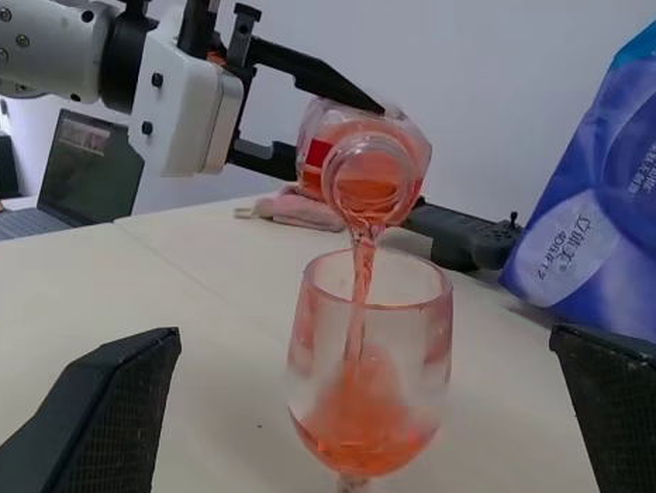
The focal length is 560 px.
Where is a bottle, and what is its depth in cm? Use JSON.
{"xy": [363, 162], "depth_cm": 25.0}
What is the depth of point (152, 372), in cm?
9.0
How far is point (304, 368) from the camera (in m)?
0.240
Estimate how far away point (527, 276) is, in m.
0.573
